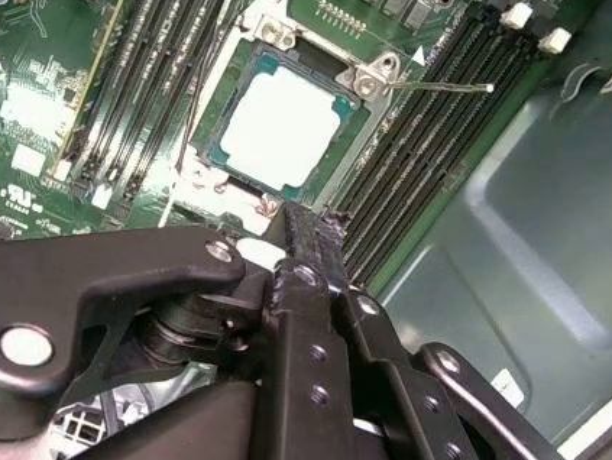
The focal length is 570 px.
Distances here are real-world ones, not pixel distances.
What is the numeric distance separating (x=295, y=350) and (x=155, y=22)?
0.620 feet

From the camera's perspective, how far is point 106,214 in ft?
0.90

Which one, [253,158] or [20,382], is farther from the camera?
[253,158]

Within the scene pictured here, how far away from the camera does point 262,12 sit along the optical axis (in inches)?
9.41

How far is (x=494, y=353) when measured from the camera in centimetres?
21.2

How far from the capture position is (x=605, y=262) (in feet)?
0.63

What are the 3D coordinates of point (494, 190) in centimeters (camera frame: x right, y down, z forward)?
(8.4, -1.8, 26.8)

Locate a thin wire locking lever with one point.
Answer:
[450,88]

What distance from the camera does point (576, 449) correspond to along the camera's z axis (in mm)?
154

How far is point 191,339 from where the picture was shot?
10.6cm

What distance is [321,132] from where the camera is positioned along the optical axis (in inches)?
10.13

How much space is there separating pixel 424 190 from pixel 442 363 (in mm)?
170

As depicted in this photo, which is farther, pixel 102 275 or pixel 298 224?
pixel 298 224

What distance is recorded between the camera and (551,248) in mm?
217

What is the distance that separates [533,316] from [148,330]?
0.487ft

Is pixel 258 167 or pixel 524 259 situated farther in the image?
pixel 258 167

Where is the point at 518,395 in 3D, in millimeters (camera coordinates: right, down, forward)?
(70, 55, 192)

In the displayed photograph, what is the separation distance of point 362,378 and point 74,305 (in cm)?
5.5
